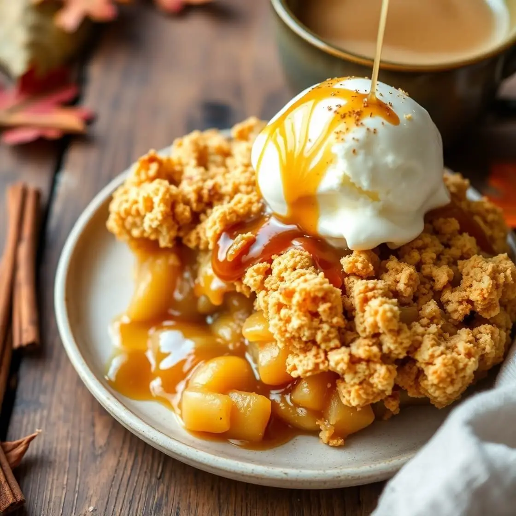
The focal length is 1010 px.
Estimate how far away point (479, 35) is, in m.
0.406
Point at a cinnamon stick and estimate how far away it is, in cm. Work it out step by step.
Pixel: (26, 277)
Endpoints: (24, 345), (30, 187)
Size in pixels = √((30 - 24)² + (345 - 187)²) = 158 px
True size ≈ 6.0 cm
Depth = focal length · true size / size in pixels = 1010 · 6.0 / 158 = 38.4 cm
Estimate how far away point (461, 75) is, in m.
0.373
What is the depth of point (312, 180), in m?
0.319
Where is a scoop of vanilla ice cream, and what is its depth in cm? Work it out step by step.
Pixel: (364, 170)
Endpoints: (251, 155), (443, 183)
Size in pixels = √((443 - 251)² + (183 - 155)²) = 194 px
True size ≈ 6.1 cm
Depth = focal length · true size / size in pixels = 1010 · 6.1 / 194 = 31.8 cm
